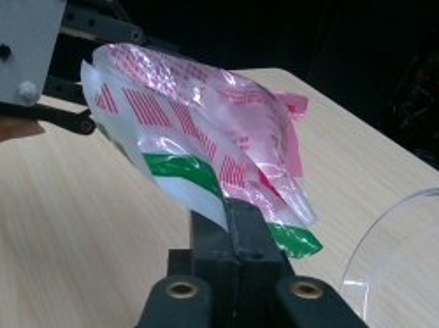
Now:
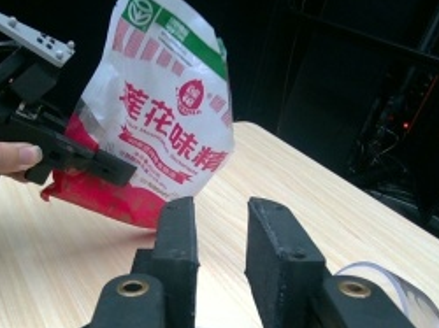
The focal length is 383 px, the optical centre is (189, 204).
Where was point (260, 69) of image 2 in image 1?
[293, 17]
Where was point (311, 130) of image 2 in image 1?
[341, 87]
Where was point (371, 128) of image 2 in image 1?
[405, 88]
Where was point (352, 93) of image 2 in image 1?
[389, 48]
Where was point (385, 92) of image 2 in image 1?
[425, 48]
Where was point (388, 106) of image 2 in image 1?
[427, 64]
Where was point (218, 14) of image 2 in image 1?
out of view
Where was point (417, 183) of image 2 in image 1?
out of view
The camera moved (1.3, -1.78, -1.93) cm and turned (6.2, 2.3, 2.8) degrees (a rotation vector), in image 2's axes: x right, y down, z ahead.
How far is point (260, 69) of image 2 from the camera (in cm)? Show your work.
In image 1: (293, 17)
Lens distortion: small
With the camera's turn undone = (293, 17) rotated by (-6.2, -2.3, -2.8) degrees = (265, 63)
Parallax in y = 63 - 69 = -6 px, too small to triangulate
Depth ≈ 147.2 cm
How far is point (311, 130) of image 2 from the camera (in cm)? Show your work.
In image 1: (341, 87)
Lens distortion: small
With the camera's turn undone = (341, 87) rotated by (-6.2, -2.3, -2.8) degrees = (315, 126)
Parallax in x = 315 - 311 = 4 px, too small to triangulate
Depth ≈ 161.7 cm
